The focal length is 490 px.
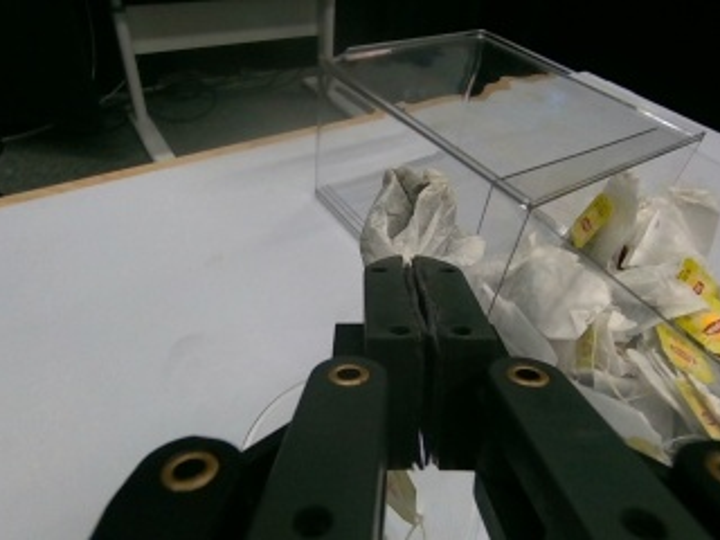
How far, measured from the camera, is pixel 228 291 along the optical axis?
0.311 meters

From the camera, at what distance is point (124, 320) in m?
0.287

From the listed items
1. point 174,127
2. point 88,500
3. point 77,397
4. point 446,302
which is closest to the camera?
point 446,302

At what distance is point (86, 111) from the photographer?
1.464 metres

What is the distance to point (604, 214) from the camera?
0.288 metres

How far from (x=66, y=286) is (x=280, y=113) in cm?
162.6

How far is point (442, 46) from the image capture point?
1.214 feet

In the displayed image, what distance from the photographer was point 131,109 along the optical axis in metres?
1.702

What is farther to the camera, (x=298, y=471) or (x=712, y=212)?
(x=712, y=212)

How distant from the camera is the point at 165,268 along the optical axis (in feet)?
1.054

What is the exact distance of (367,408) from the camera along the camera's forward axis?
0.064m

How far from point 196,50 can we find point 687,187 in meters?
2.056

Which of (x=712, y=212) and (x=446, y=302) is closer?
(x=446, y=302)

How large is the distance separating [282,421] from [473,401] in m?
0.190

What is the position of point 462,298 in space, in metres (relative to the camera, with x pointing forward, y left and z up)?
(0.091, -0.019, -0.005)

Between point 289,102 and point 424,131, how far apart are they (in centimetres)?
175.6

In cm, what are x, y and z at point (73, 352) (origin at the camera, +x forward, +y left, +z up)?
(26.9, 15.9, -4.6)
